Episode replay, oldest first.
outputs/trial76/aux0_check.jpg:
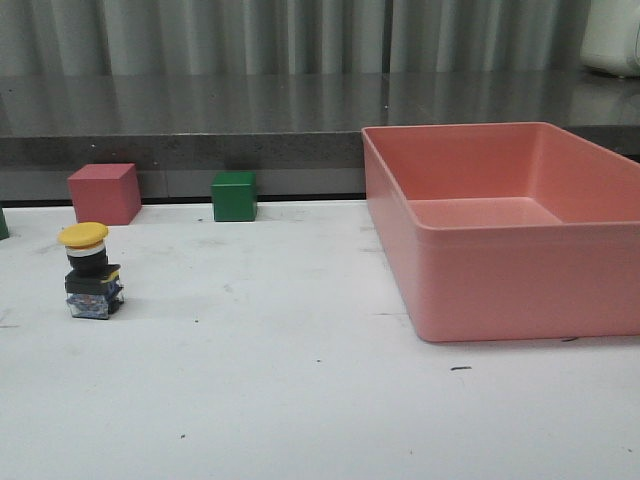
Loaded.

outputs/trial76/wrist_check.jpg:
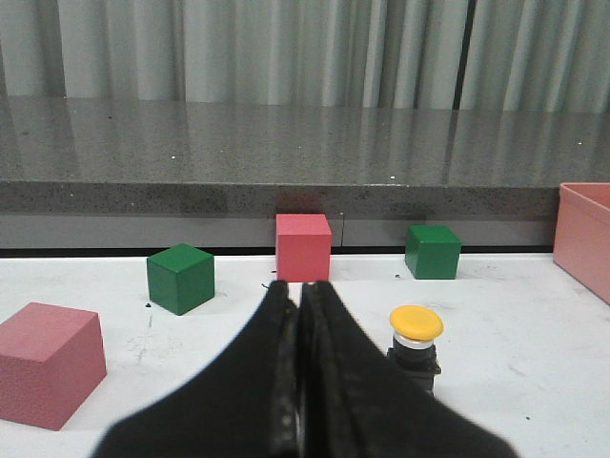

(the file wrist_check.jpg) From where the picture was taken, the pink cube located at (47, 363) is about 31.1 cm away.
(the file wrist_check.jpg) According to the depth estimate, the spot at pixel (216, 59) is 110.1 cm from the camera.
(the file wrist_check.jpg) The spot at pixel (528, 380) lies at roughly 39.7 cm from the camera.
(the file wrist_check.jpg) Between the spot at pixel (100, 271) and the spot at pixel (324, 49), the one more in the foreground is the spot at pixel (100, 271).
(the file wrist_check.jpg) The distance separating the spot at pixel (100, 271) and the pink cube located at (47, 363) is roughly 24.0 cm.
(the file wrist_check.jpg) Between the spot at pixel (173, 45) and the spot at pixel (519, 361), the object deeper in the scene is the spot at pixel (173, 45).
